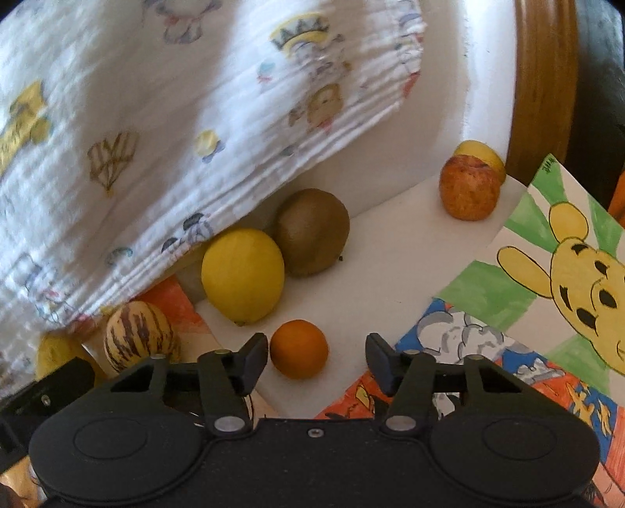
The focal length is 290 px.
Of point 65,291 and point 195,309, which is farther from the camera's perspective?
point 195,309

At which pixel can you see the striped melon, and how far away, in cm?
(138, 336), 13.6 cm

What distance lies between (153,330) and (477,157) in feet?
1.03

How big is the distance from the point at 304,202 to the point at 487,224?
7.16 inches

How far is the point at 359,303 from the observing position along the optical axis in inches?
7.90

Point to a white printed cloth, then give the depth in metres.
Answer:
[156,137], 0.124 metres

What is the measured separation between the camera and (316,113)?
160 millimetres

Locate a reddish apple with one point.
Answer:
(468, 188)

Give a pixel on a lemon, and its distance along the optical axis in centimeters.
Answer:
(243, 276), 17.3 centimeters

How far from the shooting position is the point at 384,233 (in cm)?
25.1

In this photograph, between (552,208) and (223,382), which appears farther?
(552,208)

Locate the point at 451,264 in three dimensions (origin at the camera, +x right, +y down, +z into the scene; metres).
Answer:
(0.109, -0.004, 0.217)

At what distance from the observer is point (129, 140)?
113mm

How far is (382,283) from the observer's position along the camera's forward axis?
21.2 cm

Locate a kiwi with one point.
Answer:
(312, 231)

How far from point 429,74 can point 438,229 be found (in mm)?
161

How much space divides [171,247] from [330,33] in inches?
6.30

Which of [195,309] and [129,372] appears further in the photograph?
[195,309]

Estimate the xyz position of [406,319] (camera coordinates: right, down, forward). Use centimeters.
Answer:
(6.0, 3.2, 18.5)

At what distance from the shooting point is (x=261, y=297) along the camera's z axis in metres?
0.18

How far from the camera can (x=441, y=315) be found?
0.586 ft

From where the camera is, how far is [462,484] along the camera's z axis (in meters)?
0.04
